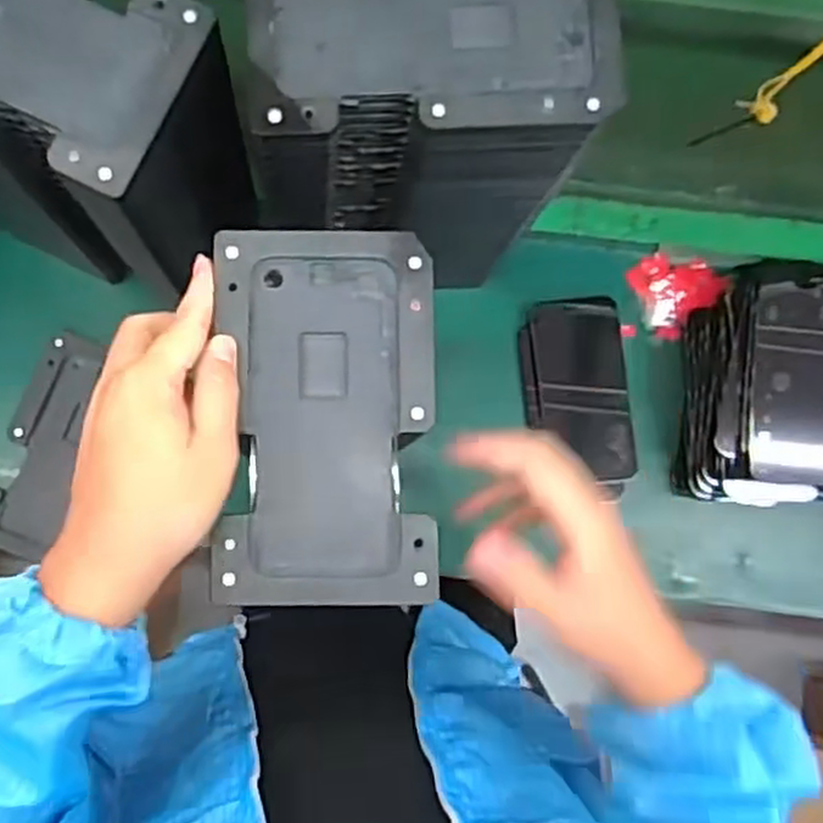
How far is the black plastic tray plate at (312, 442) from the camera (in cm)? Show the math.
Edge pixels: (326, 231), (323, 606)
Real size ≈ 19.0 cm
Size in pixels = √((326 - 323)² + (606 - 231)²) = 375 px
Focal length ≈ 830 px
Distance from the camera = focal length · real size / size in pixels = 830 · 19.0 / 375 = 42.1 cm
